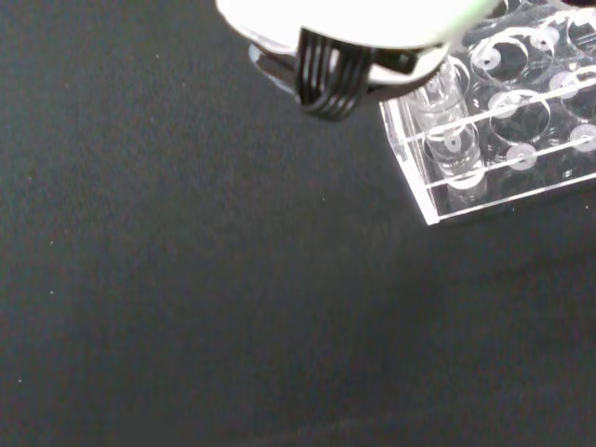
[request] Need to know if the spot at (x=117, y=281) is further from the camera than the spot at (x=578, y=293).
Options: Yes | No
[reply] Yes
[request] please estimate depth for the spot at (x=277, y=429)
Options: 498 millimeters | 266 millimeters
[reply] 266 millimeters
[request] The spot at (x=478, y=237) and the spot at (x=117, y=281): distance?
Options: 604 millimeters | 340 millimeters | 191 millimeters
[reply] 191 millimeters
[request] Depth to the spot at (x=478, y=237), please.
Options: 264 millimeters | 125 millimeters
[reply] 264 millimeters
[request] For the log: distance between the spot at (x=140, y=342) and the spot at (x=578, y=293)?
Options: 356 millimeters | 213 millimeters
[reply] 213 millimeters
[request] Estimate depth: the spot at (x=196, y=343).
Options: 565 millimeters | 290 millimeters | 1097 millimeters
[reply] 290 millimeters
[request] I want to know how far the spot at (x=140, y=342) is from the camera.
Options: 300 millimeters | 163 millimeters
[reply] 300 millimeters
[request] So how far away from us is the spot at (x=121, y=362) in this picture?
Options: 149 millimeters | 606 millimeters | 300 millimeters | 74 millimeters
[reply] 300 millimeters
